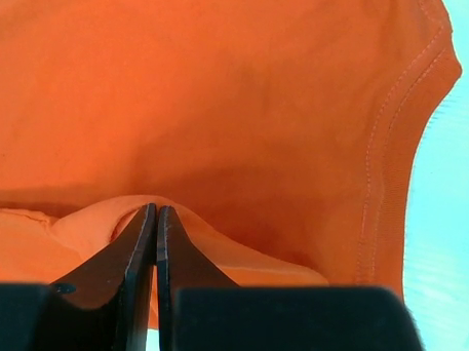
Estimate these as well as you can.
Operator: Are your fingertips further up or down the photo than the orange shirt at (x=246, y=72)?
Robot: Down
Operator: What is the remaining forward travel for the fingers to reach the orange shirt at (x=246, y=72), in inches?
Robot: ~5.4 in
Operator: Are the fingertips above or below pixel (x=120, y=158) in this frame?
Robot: Below
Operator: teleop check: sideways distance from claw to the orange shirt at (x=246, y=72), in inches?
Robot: Right by 2.1 in
